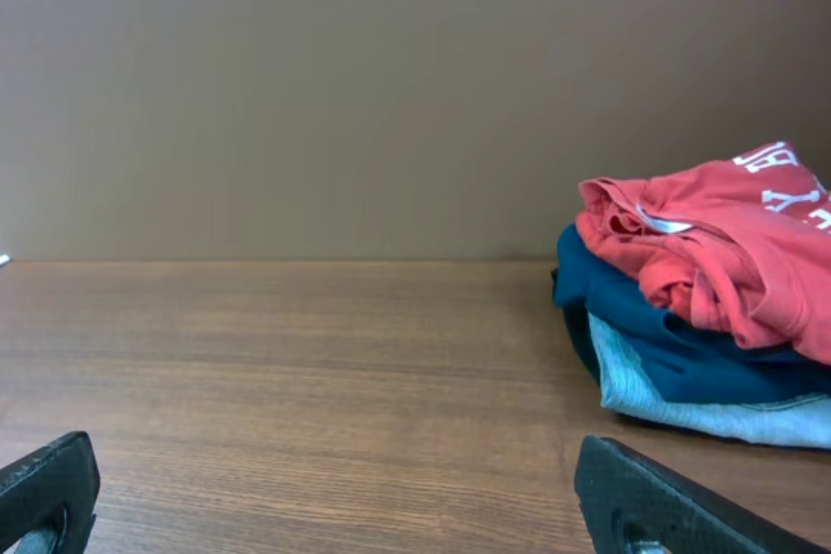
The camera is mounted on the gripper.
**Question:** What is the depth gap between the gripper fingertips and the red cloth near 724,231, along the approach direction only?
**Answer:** 24.9 centimetres

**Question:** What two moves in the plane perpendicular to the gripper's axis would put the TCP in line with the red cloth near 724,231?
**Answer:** right 25.5 centimetres and down 4.2 centimetres

